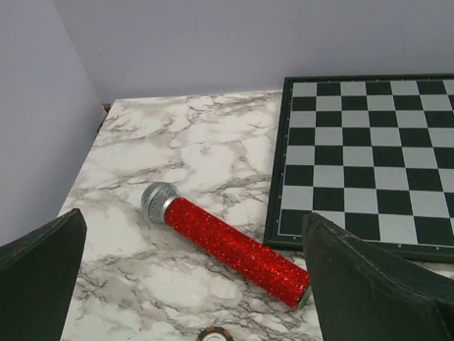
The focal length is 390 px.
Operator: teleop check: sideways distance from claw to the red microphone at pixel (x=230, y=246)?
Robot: right: 30 mm
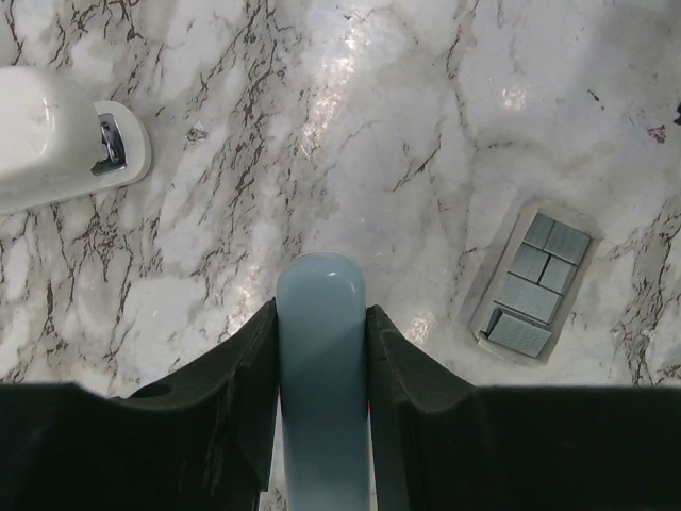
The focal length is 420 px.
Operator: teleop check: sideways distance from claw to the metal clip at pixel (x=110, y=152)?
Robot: left: 77 mm
